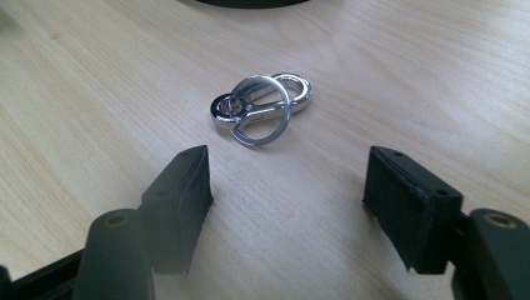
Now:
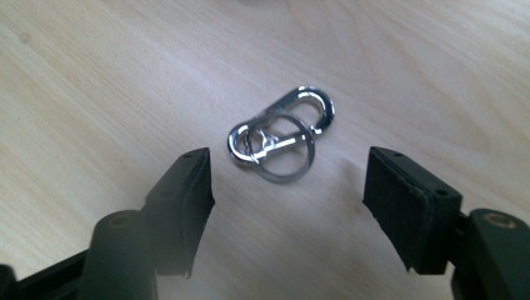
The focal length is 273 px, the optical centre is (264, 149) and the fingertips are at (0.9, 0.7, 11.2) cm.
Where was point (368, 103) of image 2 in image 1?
[343, 91]
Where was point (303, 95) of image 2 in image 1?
[283, 78]
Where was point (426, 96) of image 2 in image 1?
[396, 89]
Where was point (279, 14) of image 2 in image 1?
[268, 30]
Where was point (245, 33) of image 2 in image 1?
[239, 40]
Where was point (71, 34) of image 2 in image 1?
[94, 35]
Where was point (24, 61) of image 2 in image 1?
[47, 50]
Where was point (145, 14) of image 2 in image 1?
[158, 26]
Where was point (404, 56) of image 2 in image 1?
[373, 61]
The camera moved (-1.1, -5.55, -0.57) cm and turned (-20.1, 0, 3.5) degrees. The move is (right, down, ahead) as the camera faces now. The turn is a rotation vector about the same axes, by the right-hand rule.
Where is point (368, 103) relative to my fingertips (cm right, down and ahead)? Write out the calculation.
Same point in image 1: (343, 91)
Lens distortion: small
With the camera's turn undone = (343, 91) rotated by (20.1, 0, -3.5) degrees = (348, -28)
Parallax in y = -28 - 103 = -131 px
Pixels from centre = -28 - 149 = -177 px
Depth = (focal length · move down - pixels from centre · move ahead) / parallax = (273 · (-5.55) - (-177) · (-0.57)) / (-131) = (-1515.15 - 100.89) / (-131) = -1616.04 / (-131) = 12.3 cm
Right of the camera = (x - centre x) · depth / focal length = (368 - 264) · 12.3 / 273 = 4.7 cm
Down from the camera = (y - centre y) · depth / focal length = (103 - 149) · 12.3 / 273 = -2.1 cm
Offset = (right, down, depth) - fingertips = (4.7, -2.1, 12.3) - (0.9, 0.7, 11.2) = (3.8, -2.8, 1.1) cm
Is that point where the fingertips would close? no
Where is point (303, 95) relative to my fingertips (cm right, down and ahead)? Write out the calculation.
Same point in image 1: (283, 78)
Lens distortion: small
With the camera's turn undone = (283, 78) rotated by (20.1, 0, -3.5) degrees = (278, -41)
Parallax in y = -41 - 95 = -136 px
Pixels from centre = -41 - 149 = -190 px
Depth = (focal length · move down - pixels from centre · move ahead) / parallax = (273 · (-5.55) - (-190) · (-0.57)) / (-136) = (-1515.15 - 108.3) / (-136) = -1623.45 / (-136) = 11.9 cm
Right of the camera = (x - centre x) · depth / focal length = (303 - 264) · 11.9 / 273 = 1.7 cm
Down from the camera = (y - centre y) · depth / focal length = (95 - 149) · 11.9 / 273 = -2.4 cm
Offset = (right, down, depth) - fingertips = (1.7, -2.4, 11.9) - (0.9, 0.7, 11.2) = (0.8, -3.1, 0.7) cm
Is that point where the fingertips would close? no
